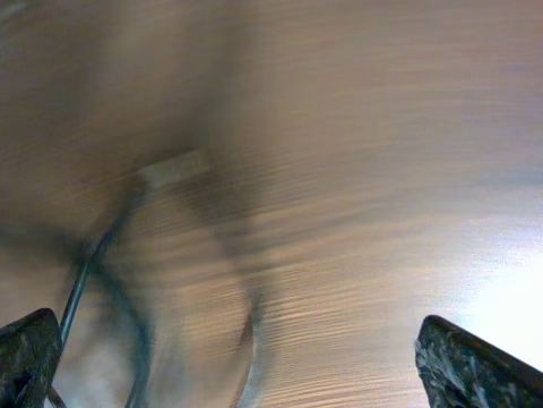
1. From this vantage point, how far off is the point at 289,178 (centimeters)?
The point at 289,178 has a depth from the camera of 19 cm.
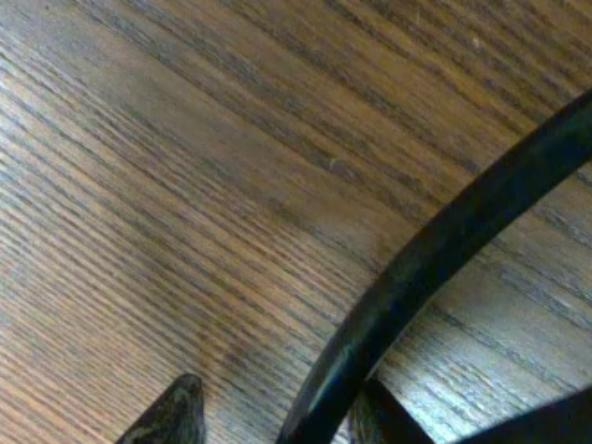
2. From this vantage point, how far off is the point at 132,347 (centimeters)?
The point at 132,347 has a depth from the camera of 10 cm.
